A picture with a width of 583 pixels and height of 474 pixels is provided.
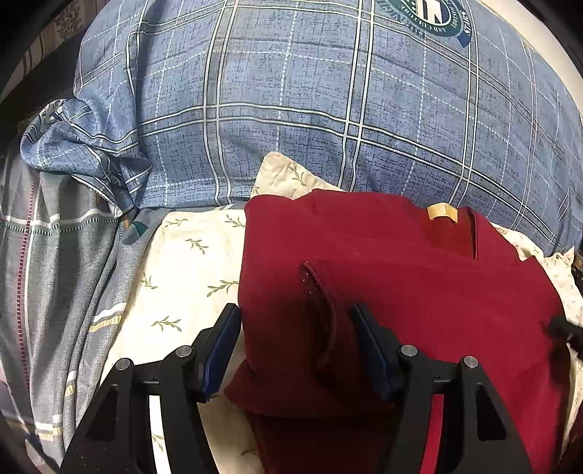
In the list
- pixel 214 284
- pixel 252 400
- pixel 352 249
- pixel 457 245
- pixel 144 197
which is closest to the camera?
pixel 252 400

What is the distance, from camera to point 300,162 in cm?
20.8

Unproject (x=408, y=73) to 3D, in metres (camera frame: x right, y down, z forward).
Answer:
(0.121, -0.181, 0.158)

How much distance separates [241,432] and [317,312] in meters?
0.077

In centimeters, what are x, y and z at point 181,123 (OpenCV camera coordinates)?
(-11.4, -13.1, 19.3)

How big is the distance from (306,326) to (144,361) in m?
0.103

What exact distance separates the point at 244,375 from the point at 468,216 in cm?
27.5

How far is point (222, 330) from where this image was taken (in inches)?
3.48

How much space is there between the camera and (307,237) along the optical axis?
0.135m

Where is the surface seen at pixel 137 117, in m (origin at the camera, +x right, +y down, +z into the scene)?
(-0.177, -0.151, 0.186)

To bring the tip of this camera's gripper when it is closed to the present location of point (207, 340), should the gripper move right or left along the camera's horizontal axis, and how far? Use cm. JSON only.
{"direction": "left", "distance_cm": 3.3}

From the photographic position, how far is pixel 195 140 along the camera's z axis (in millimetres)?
202

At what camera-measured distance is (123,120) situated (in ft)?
0.563

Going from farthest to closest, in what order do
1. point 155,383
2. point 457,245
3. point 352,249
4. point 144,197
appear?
point 144,197 → point 457,245 → point 352,249 → point 155,383

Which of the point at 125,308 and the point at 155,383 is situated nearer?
the point at 155,383

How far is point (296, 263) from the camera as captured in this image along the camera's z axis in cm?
12.3

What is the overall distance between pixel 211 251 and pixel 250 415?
0.126m

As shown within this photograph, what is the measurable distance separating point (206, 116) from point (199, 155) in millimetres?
44

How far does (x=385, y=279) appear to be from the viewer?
4.61 inches

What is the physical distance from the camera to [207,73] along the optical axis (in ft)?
0.556

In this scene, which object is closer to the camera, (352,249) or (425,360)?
(425,360)

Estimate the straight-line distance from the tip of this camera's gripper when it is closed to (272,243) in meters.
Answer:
0.039

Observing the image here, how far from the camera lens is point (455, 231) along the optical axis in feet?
0.632

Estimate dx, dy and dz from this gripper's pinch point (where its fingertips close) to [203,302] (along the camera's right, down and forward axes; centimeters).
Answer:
(-5.9, 0.2, 1.3)

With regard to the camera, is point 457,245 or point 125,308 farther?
point 457,245

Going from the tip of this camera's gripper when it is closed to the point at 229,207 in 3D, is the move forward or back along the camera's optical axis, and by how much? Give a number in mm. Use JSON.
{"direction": "forward", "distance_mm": 91}
